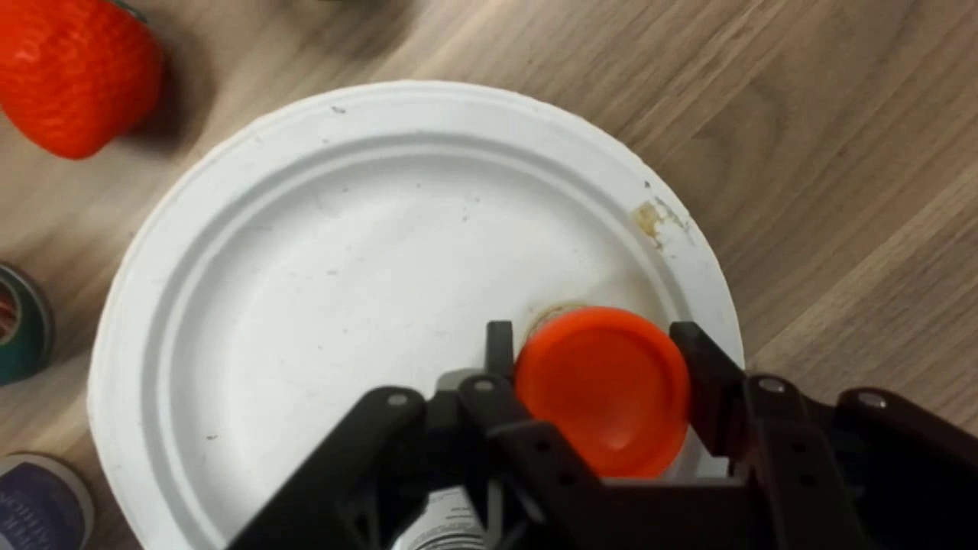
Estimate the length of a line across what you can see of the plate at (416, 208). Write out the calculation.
Real size ≈ 19.6 cm
Edges: (89, 385), (663, 182)
Size in pixels = √((663 − 89)² + (385 − 182)²) = 609 px
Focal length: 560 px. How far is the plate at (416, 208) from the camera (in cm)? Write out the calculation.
Depth = focal length × real size / size in pixels = 560 × 19.6 / 609 = 18.0 cm
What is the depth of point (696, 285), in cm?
18.2
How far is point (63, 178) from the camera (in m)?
0.191
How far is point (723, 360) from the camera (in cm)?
13.9
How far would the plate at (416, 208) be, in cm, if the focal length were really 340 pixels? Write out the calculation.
Depth = focal length × real size / size in pixels = 340 × 19.6 / 609 = 10.9 cm
